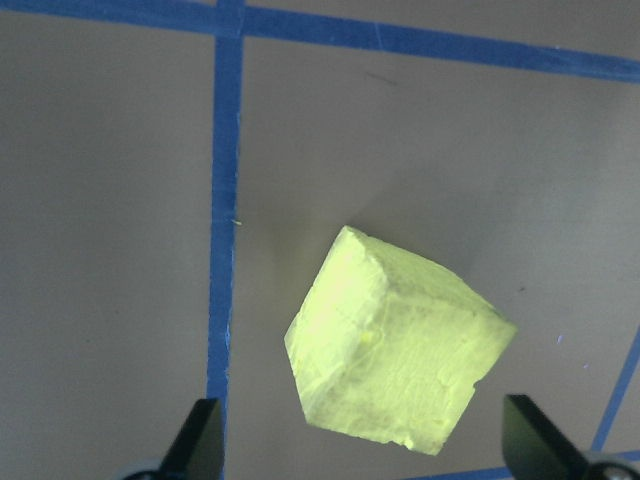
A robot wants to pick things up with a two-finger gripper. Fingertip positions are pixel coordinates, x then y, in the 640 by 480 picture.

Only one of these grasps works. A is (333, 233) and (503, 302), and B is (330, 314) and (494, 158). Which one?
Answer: A

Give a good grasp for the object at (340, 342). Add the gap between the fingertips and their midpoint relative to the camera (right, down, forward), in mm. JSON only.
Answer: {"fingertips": [[295, 390], [473, 263]], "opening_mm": 90, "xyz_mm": [24, 37, 190]}

